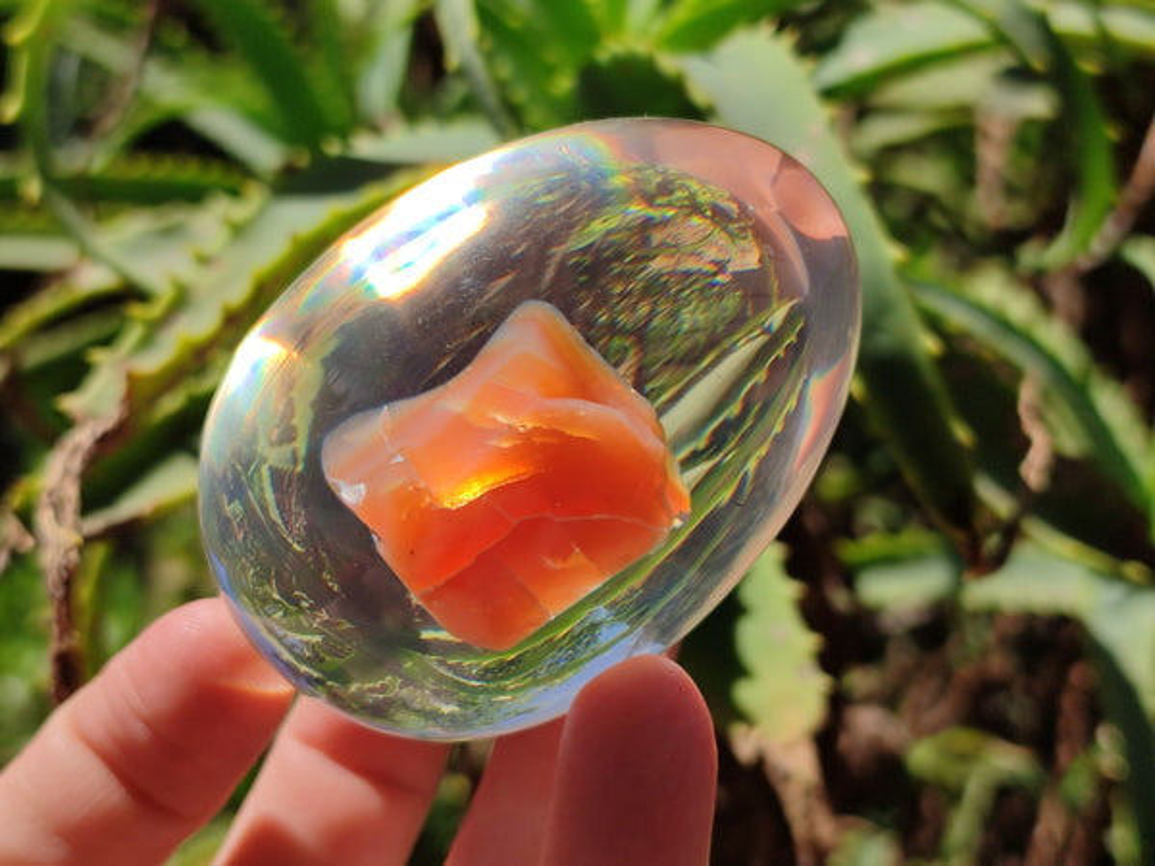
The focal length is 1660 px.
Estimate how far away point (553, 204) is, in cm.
37.1
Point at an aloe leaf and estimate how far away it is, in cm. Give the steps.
Pixel: (888, 306)
Opposite edges: (742, 33), (976, 545)
Size in the image = sqrt((976 - 742)**2 + (545 - 33)**2) = 563 px
True size ~ 14.1 cm
Distance from the camera = focal length * true size / size in the image = 1660 * 14.1 / 563 = 41.6 cm
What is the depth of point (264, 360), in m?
0.369
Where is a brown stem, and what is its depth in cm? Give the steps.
Pixel: (64, 545)
Opposite edges: (56, 699), (76, 426)
Size in the image = sqrt((76 - 56)**2 + (699 - 426)**2) = 274 px
True size ~ 7.0 cm
Distance from the camera = focal length * true size / size in the image = 1660 * 7.0 / 274 = 42.4 cm
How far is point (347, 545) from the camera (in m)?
0.361
